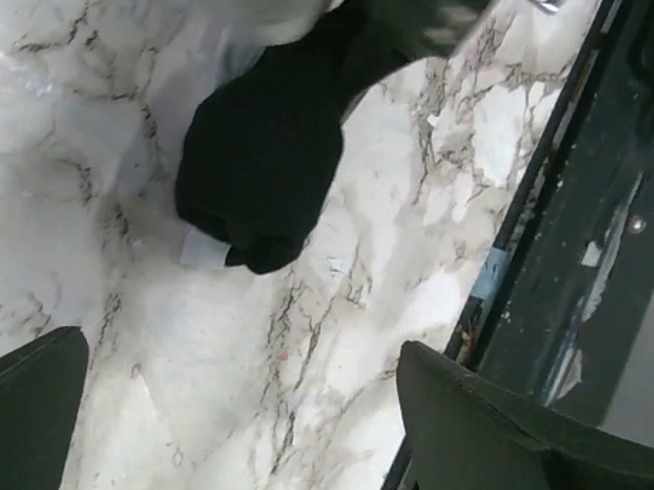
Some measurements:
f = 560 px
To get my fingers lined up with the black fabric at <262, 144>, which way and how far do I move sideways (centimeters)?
Right 0.9 centimeters
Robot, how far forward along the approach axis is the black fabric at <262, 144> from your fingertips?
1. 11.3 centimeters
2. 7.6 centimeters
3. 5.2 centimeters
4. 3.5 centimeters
2
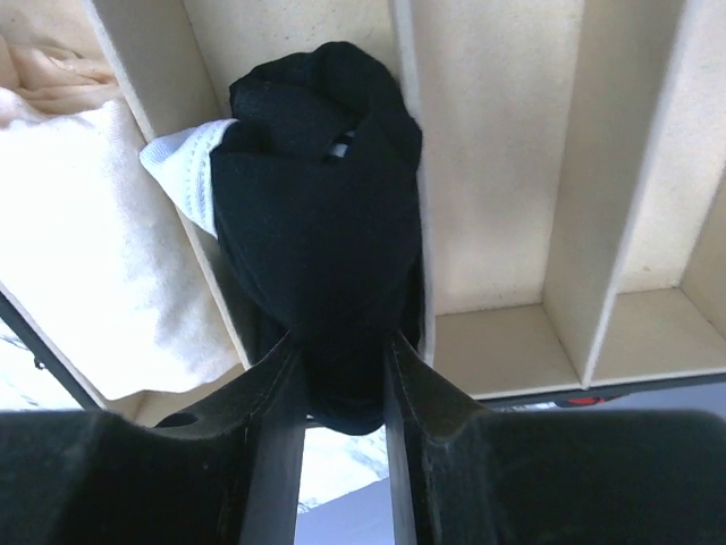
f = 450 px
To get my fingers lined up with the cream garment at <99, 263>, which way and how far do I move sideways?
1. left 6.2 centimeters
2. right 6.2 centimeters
1
